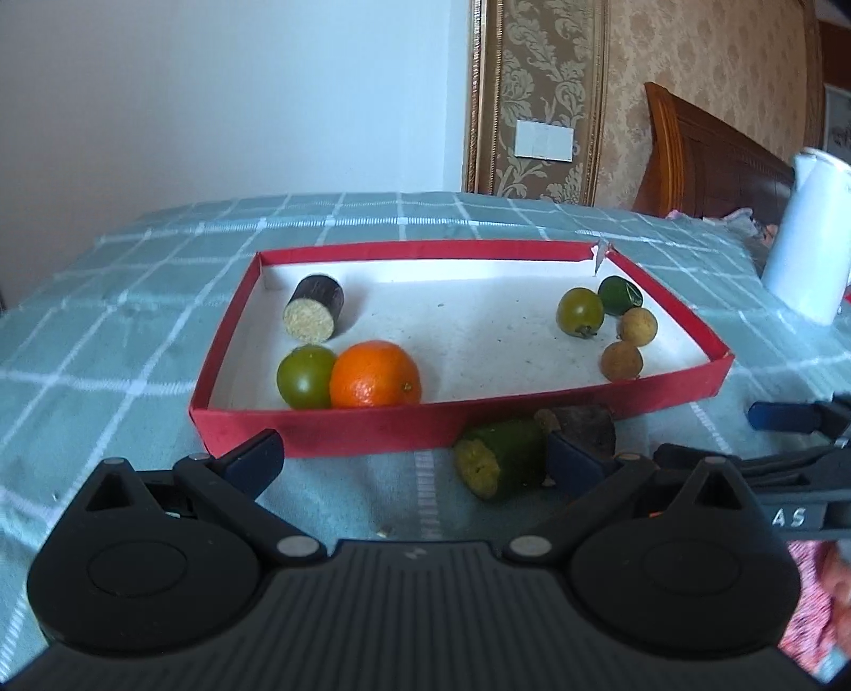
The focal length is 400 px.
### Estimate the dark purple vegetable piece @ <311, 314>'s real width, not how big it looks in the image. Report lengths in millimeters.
31mm

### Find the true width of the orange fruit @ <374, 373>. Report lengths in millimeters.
39mm

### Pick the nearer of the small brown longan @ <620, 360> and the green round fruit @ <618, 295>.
the small brown longan

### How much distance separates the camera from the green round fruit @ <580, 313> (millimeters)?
255mm

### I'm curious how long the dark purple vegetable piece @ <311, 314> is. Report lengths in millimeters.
45mm

